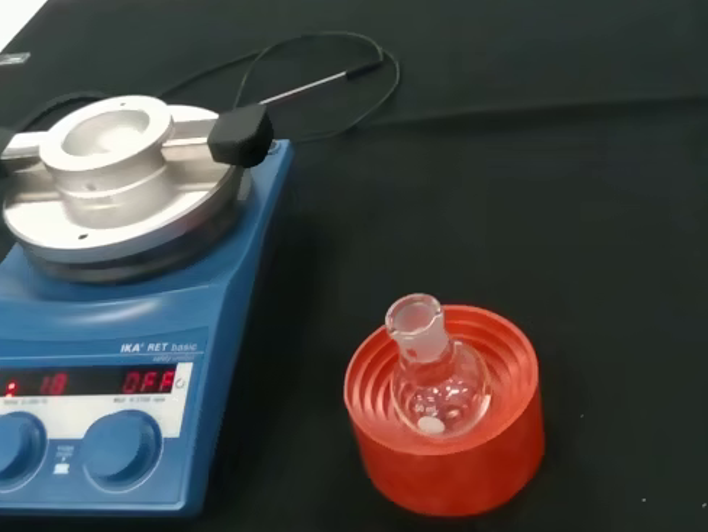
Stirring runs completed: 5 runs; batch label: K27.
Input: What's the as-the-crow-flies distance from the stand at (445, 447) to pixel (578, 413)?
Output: 8.9 centimetres.
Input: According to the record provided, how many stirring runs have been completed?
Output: 5 runs
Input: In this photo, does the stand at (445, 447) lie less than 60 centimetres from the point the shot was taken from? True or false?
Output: True.
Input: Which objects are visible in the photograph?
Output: A blue hotplate stirrer, a metal heating block, a glass flask, a red holder and a metal probe with a black cable are visible.
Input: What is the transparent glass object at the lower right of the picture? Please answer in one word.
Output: Flask
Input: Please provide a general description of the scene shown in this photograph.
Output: A blue IKA RET basic hotplate stirrer with a metal heating block on top stands on the left of a black surface. To its right, a clear glass flask rests in a red ribbed holder. A thin metal probe with a black cable lies on the surface behind them.
